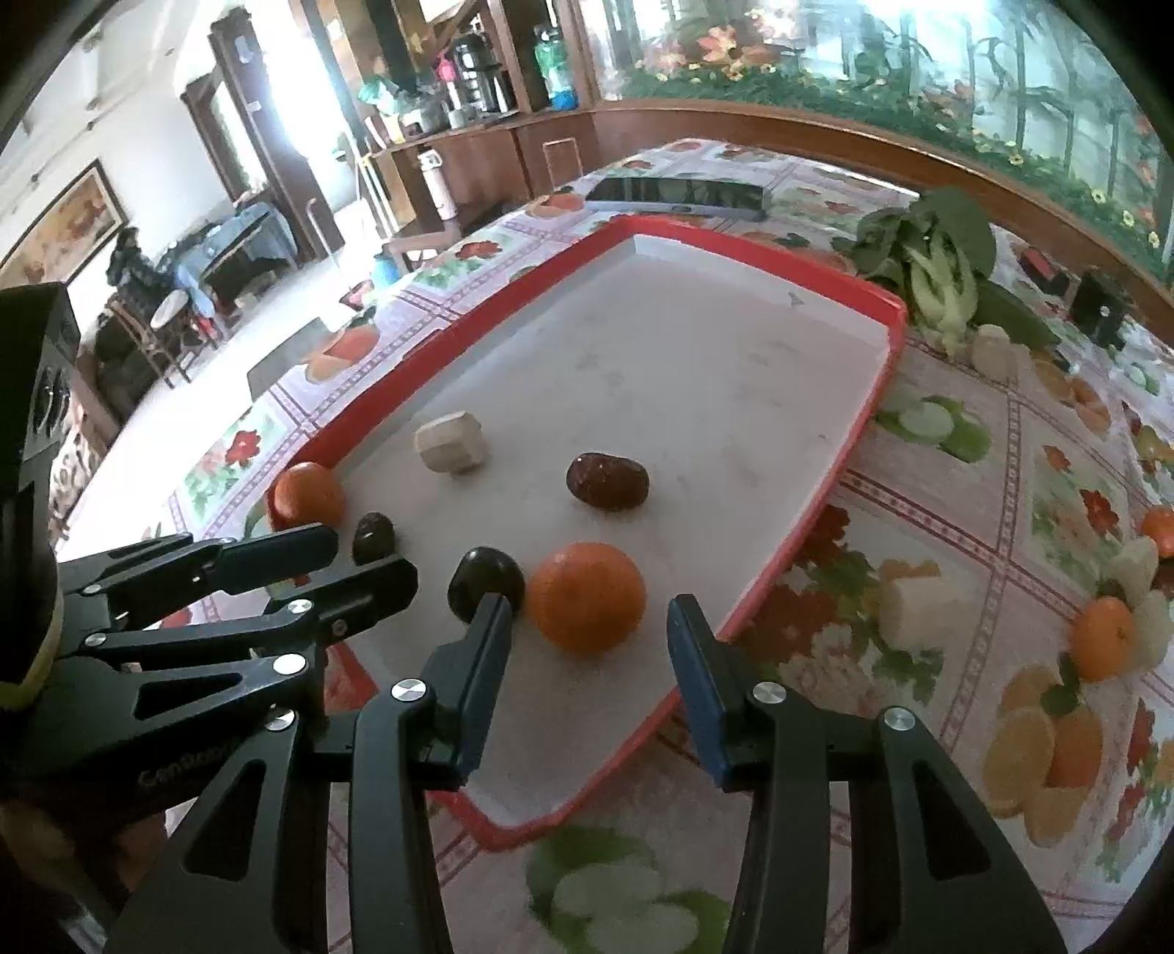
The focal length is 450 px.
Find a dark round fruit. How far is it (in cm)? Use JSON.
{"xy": [483, 580], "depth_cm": 14.8}
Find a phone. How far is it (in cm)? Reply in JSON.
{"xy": [675, 195], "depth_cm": 33.9}
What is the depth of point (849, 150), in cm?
71.0
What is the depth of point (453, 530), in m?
0.187
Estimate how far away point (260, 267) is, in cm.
275.1
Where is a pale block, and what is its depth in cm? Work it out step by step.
Position in the image: (449, 442)
Edge pixels: (420, 459), (482, 432)
Size in pixels = sqrt((482 - 420)^2 + (459 - 432)^2) = 68 px
Real size ≈ 3.0 cm
Distance = focal length * real size / size in pixels = 450 * 3.0 / 68 = 19.9 cm
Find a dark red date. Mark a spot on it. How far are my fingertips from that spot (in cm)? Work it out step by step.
Where the fingertips would meet: at (587, 614), depth ≈ 12.9 cm
Dark red date: at (607, 481), depth ≈ 16.8 cm
Ahead = object depth - fingertip depth = 16.8 - 12.9 = 3.9 cm
Right of the fingertips ≈ 0.8 cm
Down from the fingertips ≈ -3.9 cm
Distance = sqrt(ahead^2 + right^2 + down^2) = sqrt(3.9^2 + 0.8^2 + (-3.9)^2) = 5.6 cm
